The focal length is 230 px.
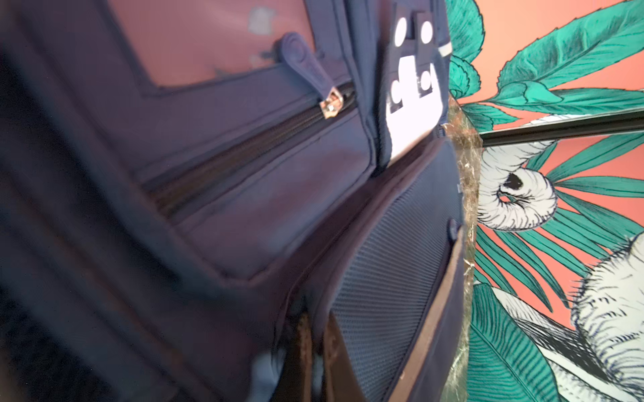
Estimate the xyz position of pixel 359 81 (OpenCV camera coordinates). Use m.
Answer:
(0.023, -0.056, 0.119)

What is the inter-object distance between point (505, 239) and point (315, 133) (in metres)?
0.703

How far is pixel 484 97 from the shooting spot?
489 mm

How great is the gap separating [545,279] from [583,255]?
0.276ft

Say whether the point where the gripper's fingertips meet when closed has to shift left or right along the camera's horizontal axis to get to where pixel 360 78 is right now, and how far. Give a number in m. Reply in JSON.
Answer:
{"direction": "right", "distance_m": 0.024}

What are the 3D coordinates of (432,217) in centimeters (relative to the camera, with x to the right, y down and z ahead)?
(9.7, 1.8, 18.9)

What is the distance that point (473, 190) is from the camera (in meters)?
0.538

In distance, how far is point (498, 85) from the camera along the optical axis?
1.475 ft

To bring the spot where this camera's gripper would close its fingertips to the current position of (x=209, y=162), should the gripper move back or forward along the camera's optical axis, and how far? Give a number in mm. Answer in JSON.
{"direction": "back", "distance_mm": 25}

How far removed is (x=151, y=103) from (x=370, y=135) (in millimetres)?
103

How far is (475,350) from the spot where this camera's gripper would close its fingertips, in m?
0.724

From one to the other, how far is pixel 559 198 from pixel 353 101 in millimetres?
683

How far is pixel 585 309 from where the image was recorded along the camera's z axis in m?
0.469

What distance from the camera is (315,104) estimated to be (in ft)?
0.320

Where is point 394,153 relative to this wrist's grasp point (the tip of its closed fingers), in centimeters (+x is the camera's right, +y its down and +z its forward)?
(5.2, -7.6, 5.4)

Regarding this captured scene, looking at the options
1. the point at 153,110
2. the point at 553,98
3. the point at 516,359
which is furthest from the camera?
the point at 516,359

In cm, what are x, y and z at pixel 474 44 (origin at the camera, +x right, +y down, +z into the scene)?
(25.6, -22.7, 36.5)

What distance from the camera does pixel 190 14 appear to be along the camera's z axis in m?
0.067

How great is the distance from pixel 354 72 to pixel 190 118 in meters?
0.083

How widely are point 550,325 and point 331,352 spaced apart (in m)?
0.708

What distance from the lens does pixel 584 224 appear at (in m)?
0.489

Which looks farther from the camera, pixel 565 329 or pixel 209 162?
pixel 565 329

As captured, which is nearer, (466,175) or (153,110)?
(153,110)

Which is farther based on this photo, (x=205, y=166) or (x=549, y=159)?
(x=549, y=159)

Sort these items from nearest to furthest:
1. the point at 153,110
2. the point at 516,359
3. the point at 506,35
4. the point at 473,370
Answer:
the point at 153,110 < the point at 506,35 < the point at 516,359 < the point at 473,370

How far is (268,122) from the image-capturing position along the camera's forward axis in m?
0.082

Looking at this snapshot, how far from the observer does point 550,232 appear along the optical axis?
525 mm
